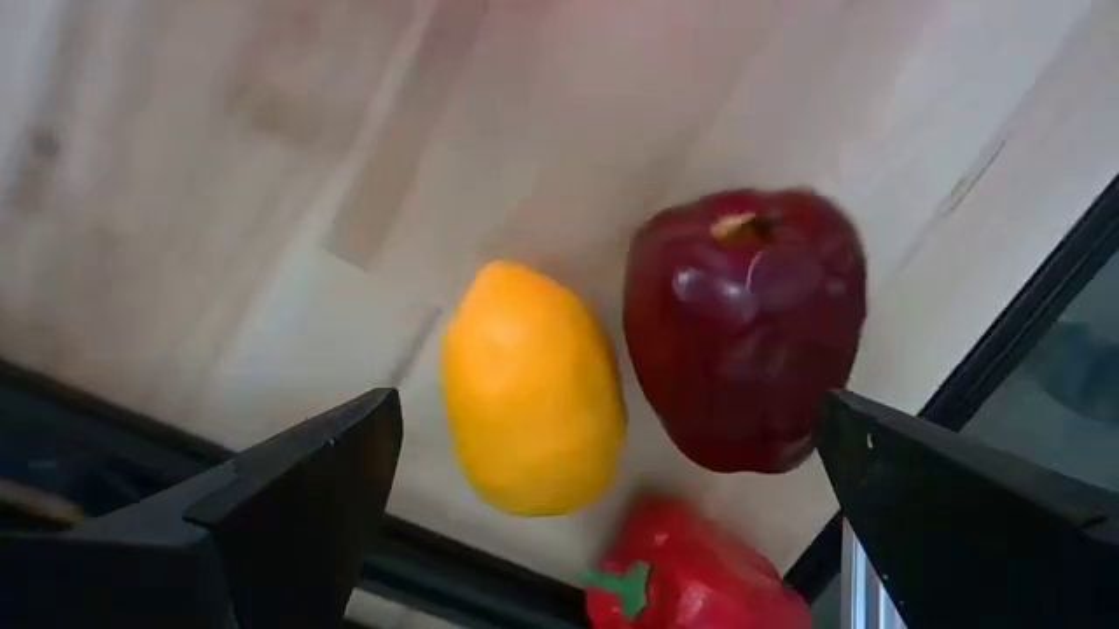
What gripper opening do I need for the maroon apple? In cm, please. Just the number.

6.2

How far into the scene is the red pepper at pixel <682, 577>, counting from the camera? In cm, please. Just the number.

18.1

Along the viewing direction, how far away is the maroon apple? In cm, please. Just the number.

13.8

The red pepper at pixel <682, 577> and the maroon apple at pixel <743, 313>: distance? In cm, please. Just the number.

9.5

